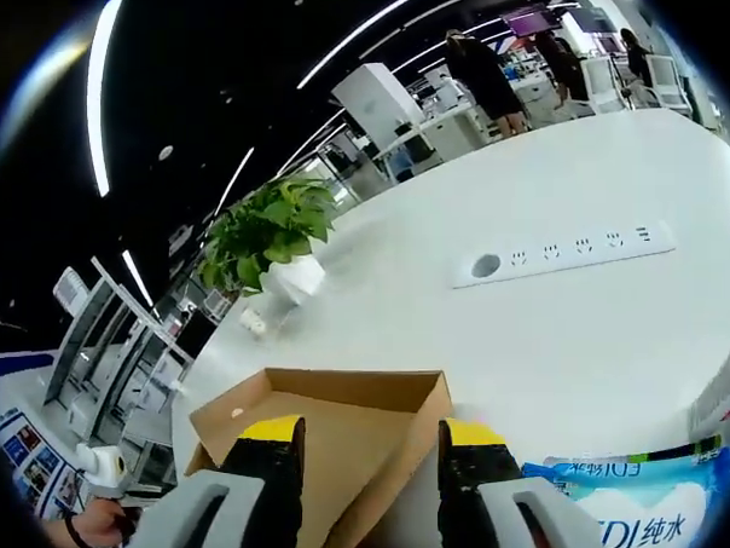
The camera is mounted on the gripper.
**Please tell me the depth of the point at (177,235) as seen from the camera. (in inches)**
Approximately 180.4 in.

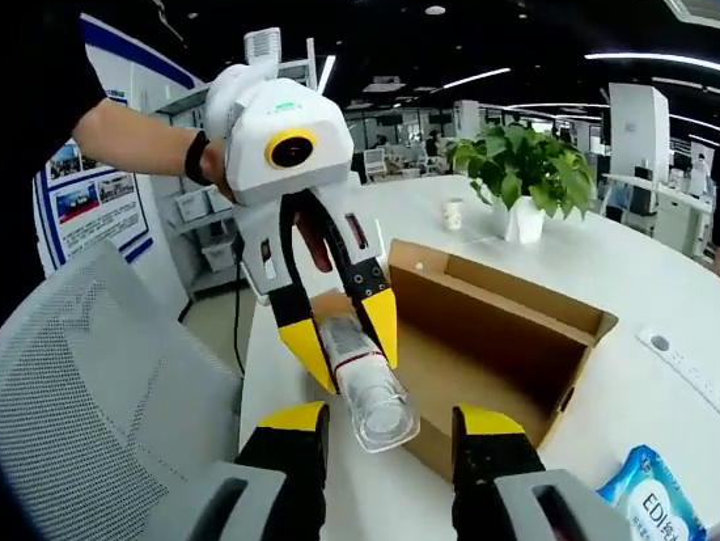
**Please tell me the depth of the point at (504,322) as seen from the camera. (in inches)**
Approximately 10.5 in.

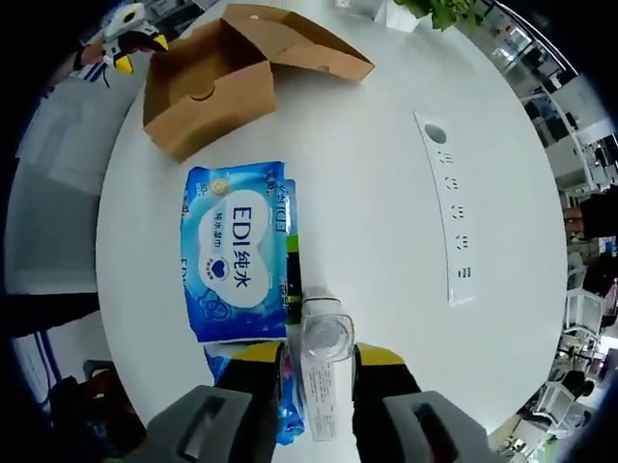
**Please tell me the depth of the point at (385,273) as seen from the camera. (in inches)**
Approximately 8.7 in.

